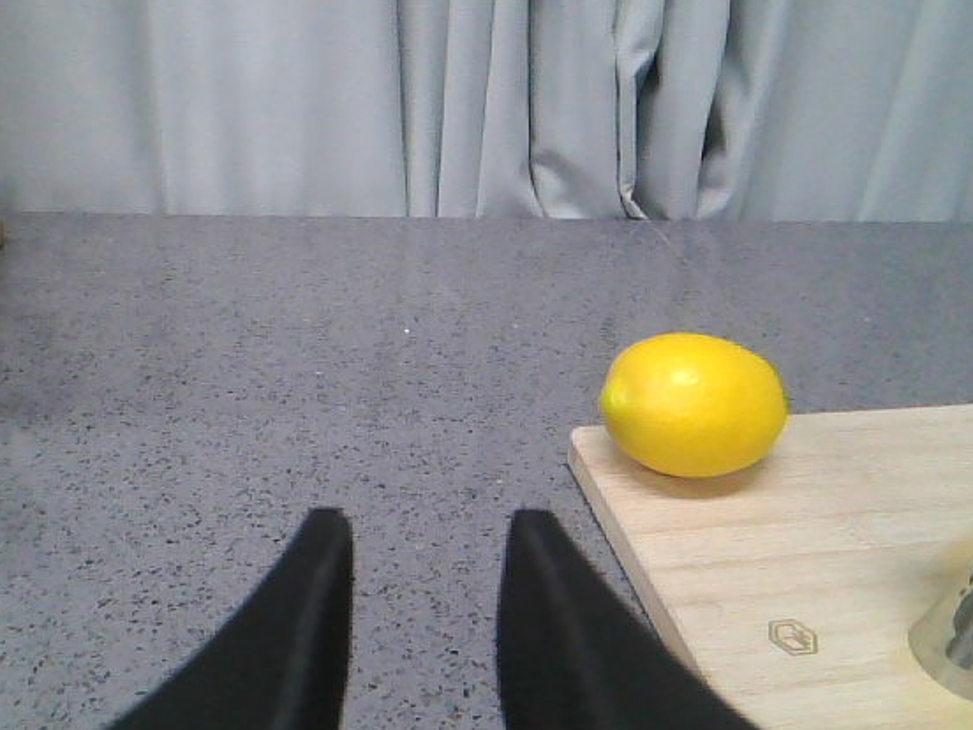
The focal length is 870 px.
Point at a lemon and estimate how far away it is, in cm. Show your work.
Location: (690, 402)
Endpoints: (606, 381), (780, 430)
Span in the image = √((780 − 606)² + (430 − 381)²) = 181 px
Real span ≈ 7.7 cm
Distance = focal length × real span / span in the image = 870 × 7.7 / 181 = 37.0 cm
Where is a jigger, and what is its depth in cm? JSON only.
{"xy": [952, 635], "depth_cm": 30.7}
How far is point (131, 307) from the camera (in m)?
0.56
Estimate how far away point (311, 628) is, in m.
0.08
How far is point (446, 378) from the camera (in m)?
0.50
